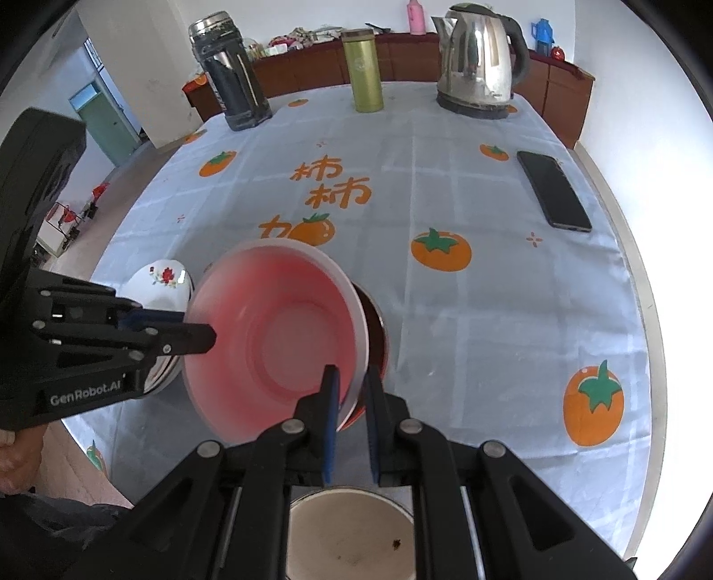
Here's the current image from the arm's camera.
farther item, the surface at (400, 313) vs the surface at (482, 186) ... surface at (482, 186)
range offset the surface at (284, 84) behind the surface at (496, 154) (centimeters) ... 138.9
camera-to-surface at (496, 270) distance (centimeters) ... 24.7
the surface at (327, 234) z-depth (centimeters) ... 30.6
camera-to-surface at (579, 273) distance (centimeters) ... 22.4
